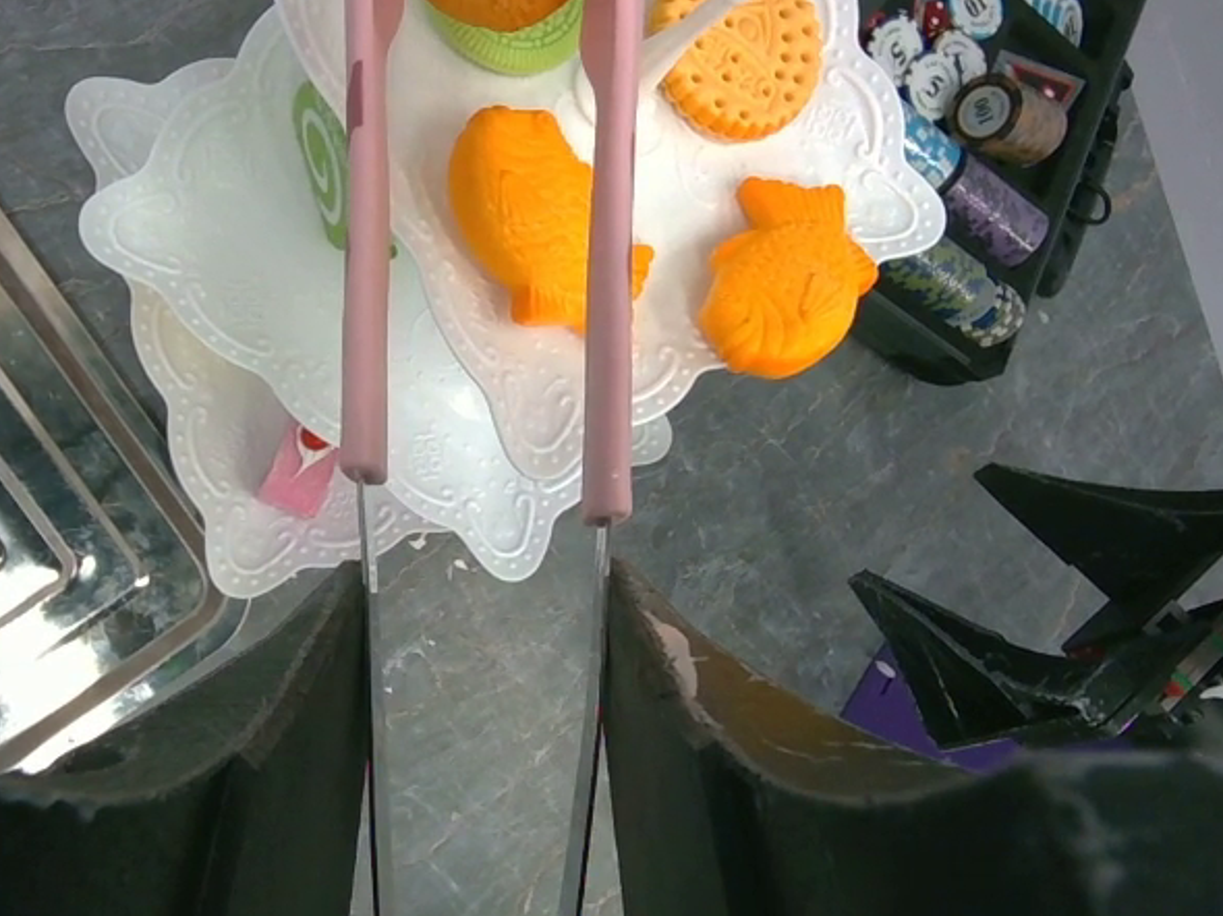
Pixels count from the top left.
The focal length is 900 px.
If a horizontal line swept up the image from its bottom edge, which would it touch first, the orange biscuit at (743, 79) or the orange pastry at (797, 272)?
the orange pastry
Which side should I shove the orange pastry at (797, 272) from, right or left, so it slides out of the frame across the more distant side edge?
right
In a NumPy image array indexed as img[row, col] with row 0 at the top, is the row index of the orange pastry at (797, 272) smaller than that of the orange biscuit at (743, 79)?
no
